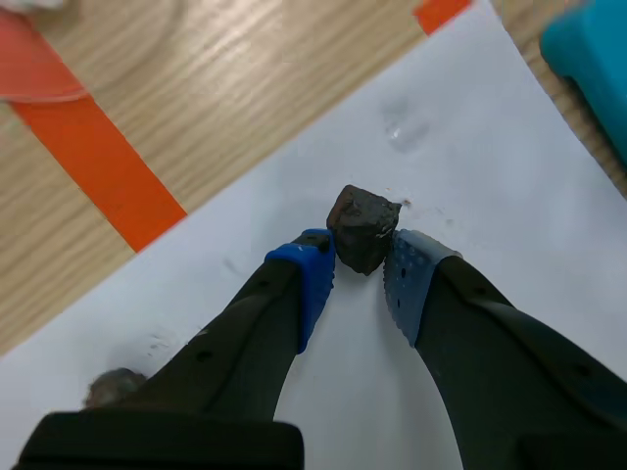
Is the gap between the camera and the mineral at x=362, y=227 smaller than 10cm?
A. Yes B. No
Answer: B
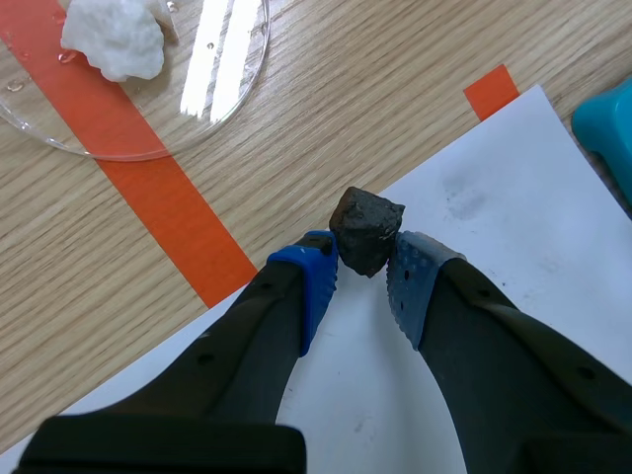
Is the gap between the camera and the dark mineral at x=365, y=230 smaller than 7cm?
A. No B. Yes
Answer: A
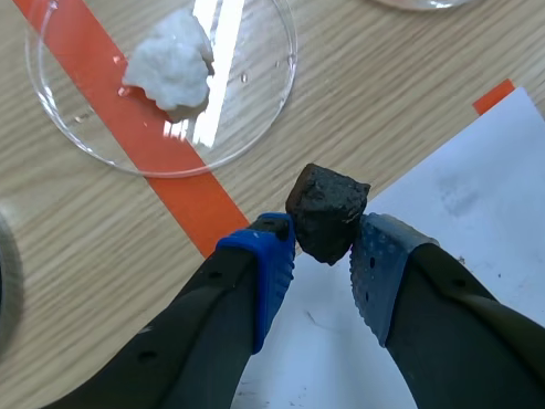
Is the gap between the camera and the white paper at x=492, y=243 smaller than 9cm?
A. Yes B. No
Answer: B
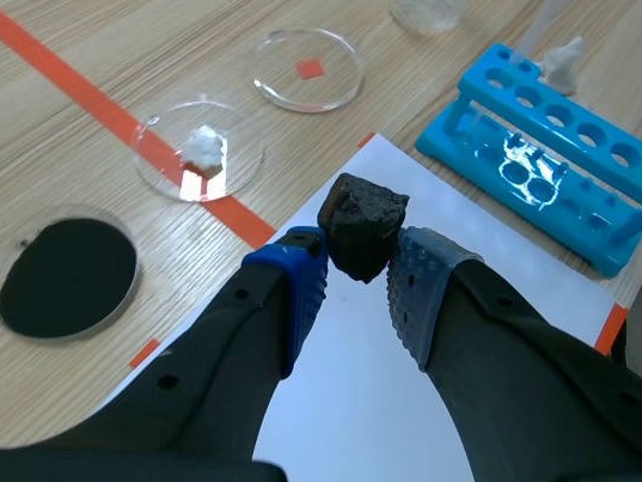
Is the gap between the camera and the white paper at x=397, y=392 smaller than 20cm?
A. Yes B. No
Answer: B
